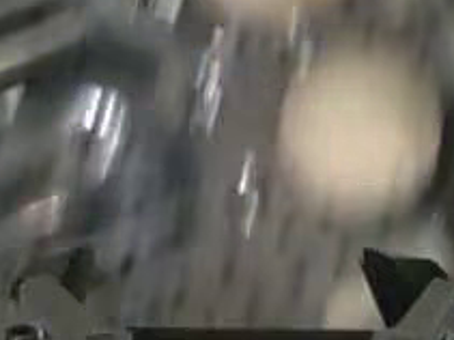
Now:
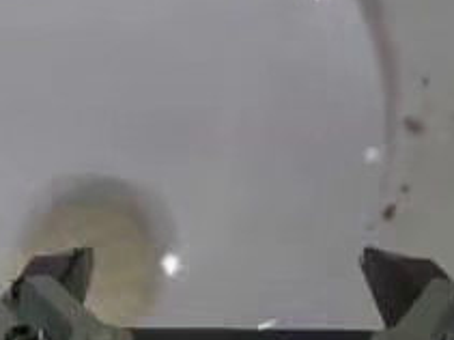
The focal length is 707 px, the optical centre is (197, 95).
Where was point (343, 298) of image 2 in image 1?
out of view
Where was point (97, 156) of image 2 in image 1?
out of view
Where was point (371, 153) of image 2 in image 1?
out of view
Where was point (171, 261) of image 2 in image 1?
out of view
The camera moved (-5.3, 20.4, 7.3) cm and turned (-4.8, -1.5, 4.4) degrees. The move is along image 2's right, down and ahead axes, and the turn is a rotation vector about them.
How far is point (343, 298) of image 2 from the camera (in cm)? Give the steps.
Same point in image 1: out of view, so can't triangulate
Depth ≈ 41.3 cm
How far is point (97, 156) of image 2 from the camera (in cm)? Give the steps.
Same point in image 1: out of view, so can't triangulate
Depth ≈ 39.1 cm
